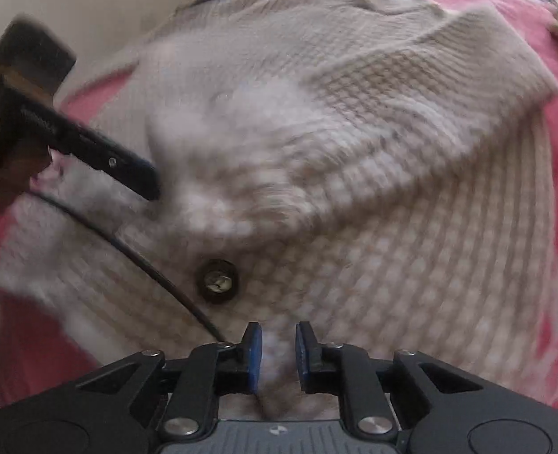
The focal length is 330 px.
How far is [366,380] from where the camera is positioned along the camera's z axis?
0.07 metres

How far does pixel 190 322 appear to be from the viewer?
0.591 feet

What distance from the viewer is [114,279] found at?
0.21 m

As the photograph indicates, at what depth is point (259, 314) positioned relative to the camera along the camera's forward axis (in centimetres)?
17.4

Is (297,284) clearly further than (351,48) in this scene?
No

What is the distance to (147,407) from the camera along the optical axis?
6.6 centimetres

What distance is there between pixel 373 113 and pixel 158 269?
191 millimetres

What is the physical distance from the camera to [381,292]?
0.16m

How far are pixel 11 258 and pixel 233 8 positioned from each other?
48.6 cm

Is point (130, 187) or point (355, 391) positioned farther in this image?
point (130, 187)

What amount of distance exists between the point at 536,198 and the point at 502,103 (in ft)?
0.30

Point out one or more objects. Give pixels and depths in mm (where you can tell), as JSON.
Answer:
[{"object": "cardigan", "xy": [371, 168], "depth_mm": 199}, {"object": "button", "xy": [217, 281], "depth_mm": 188}, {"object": "black cable", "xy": [135, 257]}]

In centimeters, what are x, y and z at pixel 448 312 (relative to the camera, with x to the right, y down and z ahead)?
(8.4, 4.1, 14.4)

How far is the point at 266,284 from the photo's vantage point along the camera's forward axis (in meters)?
0.18

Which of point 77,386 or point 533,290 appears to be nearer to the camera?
point 77,386

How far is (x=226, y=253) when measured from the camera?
0.20 metres

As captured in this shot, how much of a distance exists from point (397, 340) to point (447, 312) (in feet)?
0.10

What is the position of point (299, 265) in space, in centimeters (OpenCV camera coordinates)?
(1.2, 2.1, 18.3)
